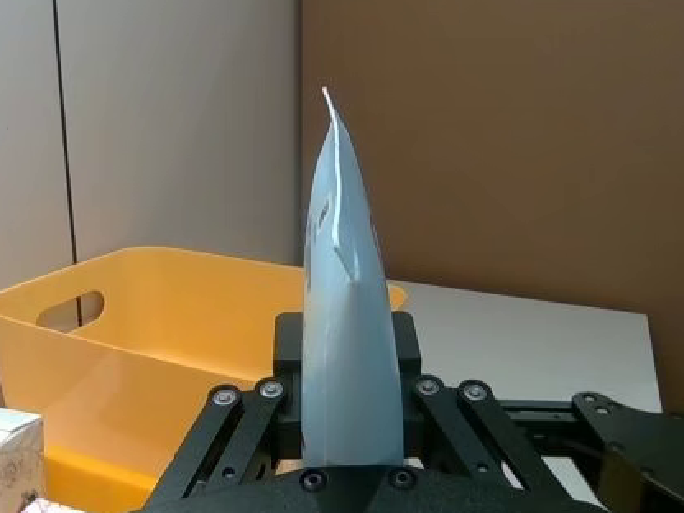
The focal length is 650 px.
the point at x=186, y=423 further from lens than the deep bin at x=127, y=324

Nope

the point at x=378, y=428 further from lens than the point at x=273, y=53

Nope

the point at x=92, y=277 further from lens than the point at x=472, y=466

Yep

